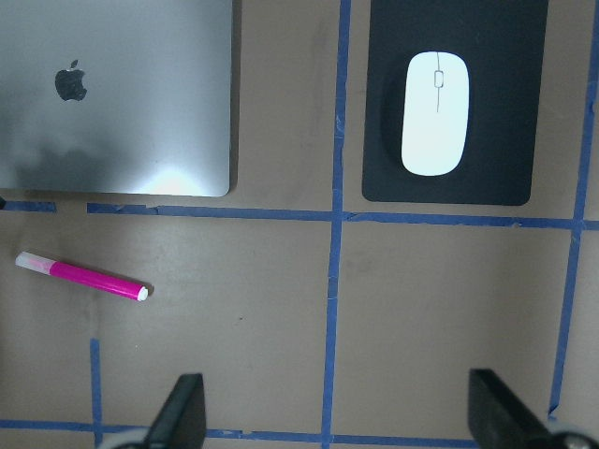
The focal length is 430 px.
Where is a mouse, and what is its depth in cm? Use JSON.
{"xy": [437, 79], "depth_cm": 39.3}
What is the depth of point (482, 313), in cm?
44.2
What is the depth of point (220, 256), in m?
0.439
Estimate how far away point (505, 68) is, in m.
0.409
